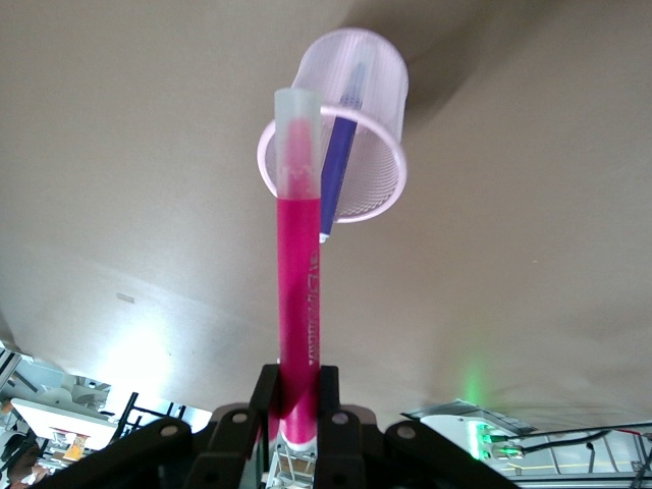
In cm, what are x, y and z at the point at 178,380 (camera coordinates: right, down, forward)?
(-38.8, 34.9, 101.7)

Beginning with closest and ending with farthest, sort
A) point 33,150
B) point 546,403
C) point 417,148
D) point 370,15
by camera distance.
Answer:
point 370,15 → point 417,148 → point 33,150 → point 546,403

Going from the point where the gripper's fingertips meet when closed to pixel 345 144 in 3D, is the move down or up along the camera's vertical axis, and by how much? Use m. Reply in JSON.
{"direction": "up", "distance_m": 0.122}

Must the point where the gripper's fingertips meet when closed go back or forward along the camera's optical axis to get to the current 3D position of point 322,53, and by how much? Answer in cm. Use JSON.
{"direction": "forward", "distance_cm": 7.8}

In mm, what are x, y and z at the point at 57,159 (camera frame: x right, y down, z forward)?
(-285, -91, 411)

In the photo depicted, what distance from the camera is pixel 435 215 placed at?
0.383 meters

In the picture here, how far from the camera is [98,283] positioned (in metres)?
0.638

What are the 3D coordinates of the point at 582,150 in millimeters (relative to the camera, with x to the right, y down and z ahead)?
(195, -74, 300)

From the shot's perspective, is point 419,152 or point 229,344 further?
point 229,344

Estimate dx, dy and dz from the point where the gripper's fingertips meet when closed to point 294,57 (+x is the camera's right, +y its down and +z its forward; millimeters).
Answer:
(-13, -195, 117)

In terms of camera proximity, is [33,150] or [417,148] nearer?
[417,148]

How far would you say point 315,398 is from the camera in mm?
141

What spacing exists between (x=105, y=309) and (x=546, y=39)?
0.760 m

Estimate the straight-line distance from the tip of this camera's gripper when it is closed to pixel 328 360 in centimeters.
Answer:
58.3

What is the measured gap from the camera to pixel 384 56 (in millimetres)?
246

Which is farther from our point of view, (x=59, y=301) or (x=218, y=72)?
(x=59, y=301)

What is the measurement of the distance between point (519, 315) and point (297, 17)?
0.427 m

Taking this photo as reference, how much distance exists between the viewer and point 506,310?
0.493m

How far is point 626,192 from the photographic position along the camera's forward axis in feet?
1.059

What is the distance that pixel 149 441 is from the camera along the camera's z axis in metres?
0.105

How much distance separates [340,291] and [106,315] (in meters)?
0.489

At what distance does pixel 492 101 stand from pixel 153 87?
10.45 inches

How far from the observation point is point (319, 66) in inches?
9.24

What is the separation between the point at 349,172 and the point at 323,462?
8.64 inches

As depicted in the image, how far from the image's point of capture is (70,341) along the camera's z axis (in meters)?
0.909

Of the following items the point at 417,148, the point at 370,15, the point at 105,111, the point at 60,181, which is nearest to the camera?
the point at 370,15

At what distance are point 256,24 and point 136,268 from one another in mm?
423
